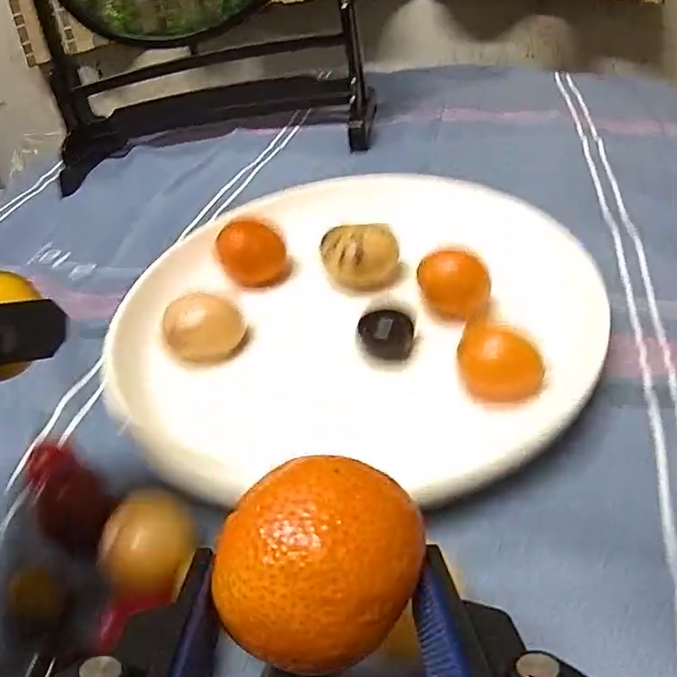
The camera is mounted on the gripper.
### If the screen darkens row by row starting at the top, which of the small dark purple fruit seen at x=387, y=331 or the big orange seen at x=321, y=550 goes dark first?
the small dark purple fruit

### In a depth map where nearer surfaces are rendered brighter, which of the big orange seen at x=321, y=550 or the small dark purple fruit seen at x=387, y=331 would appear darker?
the small dark purple fruit

